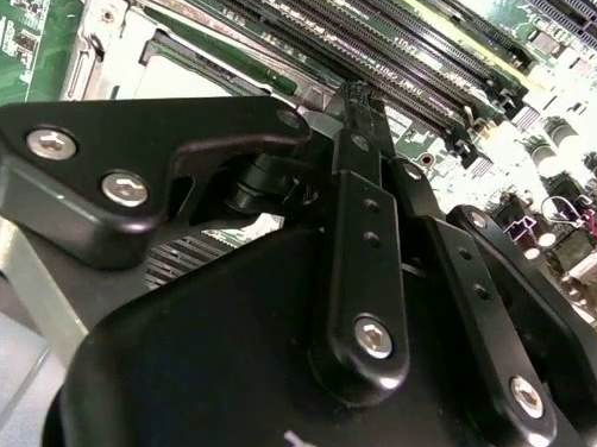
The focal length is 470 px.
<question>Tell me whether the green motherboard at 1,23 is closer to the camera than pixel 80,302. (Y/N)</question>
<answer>N</answer>
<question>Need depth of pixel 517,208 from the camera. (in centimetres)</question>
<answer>It's roughly 17.2 centimetres from the lens.</answer>
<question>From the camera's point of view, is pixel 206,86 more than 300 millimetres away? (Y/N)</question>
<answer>N</answer>
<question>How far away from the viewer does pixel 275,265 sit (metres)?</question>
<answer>About 0.083 metres from the camera.</answer>
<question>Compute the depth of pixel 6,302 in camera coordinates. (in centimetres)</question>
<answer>Estimated at 8.4 centimetres.</answer>
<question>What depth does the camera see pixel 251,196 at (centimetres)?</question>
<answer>Maybe 11.5 centimetres.</answer>
